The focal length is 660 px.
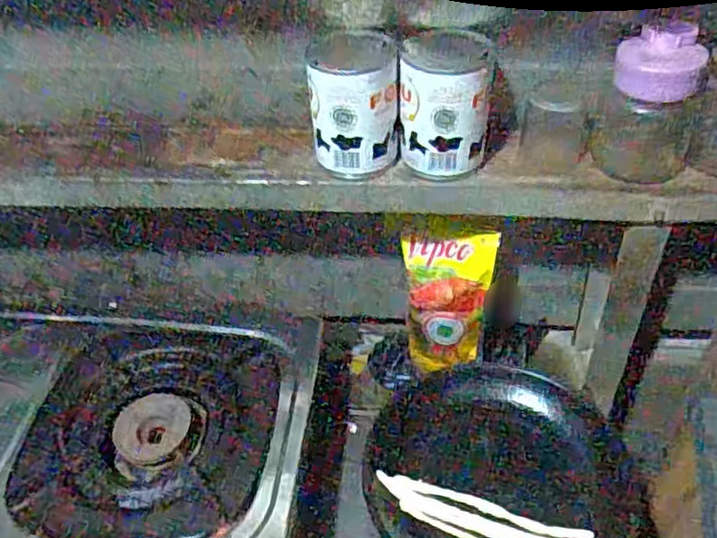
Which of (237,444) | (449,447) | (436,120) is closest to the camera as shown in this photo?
(436,120)

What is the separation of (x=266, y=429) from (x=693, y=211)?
41.1 centimetres

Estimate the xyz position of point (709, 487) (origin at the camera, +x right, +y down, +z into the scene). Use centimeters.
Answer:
(31.4, 19.5, 58.9)

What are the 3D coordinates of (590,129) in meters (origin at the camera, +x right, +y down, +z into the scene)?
(0.193, -0.116, 0.548)

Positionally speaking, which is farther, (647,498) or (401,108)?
(647,498)

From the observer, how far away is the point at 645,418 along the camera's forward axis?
63.8 cm

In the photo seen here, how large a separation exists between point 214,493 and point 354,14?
1.355 feet

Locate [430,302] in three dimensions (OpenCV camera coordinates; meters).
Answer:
(0.073, 0.035, 0.671)

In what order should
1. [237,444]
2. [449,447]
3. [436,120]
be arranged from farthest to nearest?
[449,447], [237,444], [436,120]

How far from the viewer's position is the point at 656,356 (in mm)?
656

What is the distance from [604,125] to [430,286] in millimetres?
224

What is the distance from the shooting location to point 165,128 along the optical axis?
0.627 meters

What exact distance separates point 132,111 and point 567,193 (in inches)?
16.02

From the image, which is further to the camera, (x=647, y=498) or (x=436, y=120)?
(x=647, y=498)

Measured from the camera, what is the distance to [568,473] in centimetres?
63.8

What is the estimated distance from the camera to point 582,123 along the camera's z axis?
54.8 centimetres

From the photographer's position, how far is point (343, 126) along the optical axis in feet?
1.734

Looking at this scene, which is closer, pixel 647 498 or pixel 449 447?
pixel 647 498

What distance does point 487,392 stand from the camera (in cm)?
69.4

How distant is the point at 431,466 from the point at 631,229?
296 millimetres

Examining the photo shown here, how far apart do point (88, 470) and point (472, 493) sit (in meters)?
0.354

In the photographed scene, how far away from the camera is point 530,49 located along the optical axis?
1.763ft

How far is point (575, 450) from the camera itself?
646 millimetres
